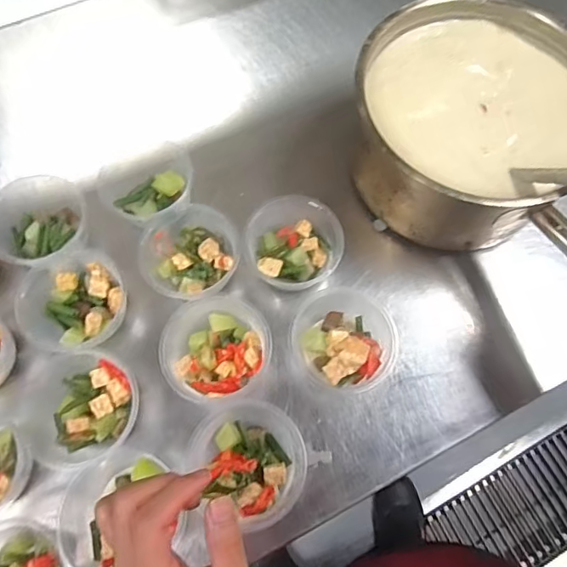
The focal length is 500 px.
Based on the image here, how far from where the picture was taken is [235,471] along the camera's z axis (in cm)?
46.1

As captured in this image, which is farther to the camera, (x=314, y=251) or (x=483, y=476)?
(x=483, y=476)

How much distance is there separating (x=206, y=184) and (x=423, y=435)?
1.183 feet

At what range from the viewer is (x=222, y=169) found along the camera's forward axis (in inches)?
23.07

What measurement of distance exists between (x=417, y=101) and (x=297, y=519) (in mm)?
426

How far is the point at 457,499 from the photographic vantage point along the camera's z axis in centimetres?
130.1

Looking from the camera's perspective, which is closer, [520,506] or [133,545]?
[133,545]

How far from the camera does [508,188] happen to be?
47.1 cm

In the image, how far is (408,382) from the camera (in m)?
0.525

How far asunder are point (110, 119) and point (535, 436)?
1257mm

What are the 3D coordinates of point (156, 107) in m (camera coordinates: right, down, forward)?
(-0.171, -0.240, 0.664)

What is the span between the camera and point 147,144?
0.633 meters

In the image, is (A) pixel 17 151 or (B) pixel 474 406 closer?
(B) pixel 474 406

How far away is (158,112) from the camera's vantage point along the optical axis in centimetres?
66.1

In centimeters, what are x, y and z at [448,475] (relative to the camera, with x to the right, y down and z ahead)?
(42.1, 48.3, 130.9)

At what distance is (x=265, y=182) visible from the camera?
598mm

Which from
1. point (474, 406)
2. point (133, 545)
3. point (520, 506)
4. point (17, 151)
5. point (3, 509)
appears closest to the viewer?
point (133, 545)

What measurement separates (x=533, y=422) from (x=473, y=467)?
0.638 ft

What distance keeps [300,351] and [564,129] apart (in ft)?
1.148

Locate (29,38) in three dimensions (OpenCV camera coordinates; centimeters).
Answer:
(-35.7, -34.6, 68.5)

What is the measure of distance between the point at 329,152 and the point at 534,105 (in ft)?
0.739

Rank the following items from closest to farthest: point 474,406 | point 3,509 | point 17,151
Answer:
point 3,509
point 474,406
point 17,151

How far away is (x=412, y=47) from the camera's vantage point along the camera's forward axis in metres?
0.520
